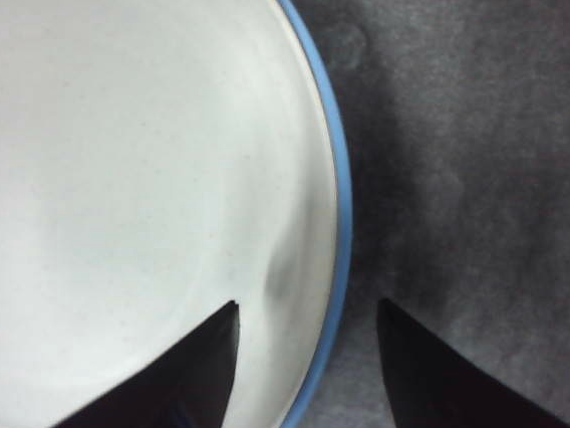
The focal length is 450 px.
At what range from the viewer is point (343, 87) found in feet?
0.442

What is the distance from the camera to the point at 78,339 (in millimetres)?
156

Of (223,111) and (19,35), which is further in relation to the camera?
(19,35)

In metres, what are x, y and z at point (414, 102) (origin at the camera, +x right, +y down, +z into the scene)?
(0.038, -0.032, 0.129)

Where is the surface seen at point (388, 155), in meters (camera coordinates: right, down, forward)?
(0.030, -0.017, 0.131)

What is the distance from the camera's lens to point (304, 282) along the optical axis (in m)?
0.124

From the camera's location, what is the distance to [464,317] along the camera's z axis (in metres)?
0.125

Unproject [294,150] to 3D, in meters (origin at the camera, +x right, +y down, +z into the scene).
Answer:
(0.003, -0.018, 0.125)

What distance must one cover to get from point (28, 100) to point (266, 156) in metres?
0.089

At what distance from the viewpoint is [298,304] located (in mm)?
125

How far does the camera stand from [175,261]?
0.144m

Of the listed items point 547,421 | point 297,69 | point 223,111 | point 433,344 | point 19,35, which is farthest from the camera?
point 19,35

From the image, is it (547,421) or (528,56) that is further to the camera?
(528,56)

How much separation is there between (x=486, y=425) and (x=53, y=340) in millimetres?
141

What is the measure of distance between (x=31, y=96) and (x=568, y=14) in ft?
0.550

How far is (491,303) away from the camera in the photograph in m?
0.123

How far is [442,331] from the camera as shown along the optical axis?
0.127m

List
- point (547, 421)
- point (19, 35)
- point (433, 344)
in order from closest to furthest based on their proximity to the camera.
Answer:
point (547, 421), point (433, 344), point (19, 35)

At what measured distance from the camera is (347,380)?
13.6cm

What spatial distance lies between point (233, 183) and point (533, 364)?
0.321ft

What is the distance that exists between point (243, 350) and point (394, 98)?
0.086 metres

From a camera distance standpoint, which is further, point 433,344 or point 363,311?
point 363,311

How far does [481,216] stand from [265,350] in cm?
7.1
